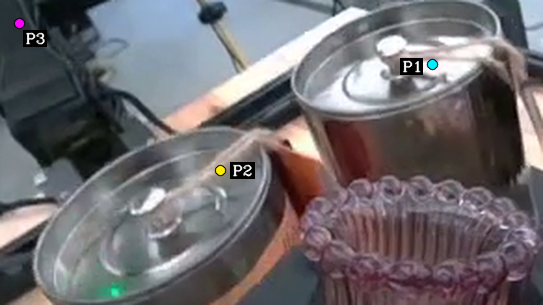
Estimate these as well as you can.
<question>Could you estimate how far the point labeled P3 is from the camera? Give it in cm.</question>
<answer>54.3</answer>
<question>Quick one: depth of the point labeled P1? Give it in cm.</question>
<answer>19.2</answer>
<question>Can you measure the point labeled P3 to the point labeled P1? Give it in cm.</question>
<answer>44.8</answer>
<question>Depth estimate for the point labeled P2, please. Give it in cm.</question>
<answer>18.6</answer>
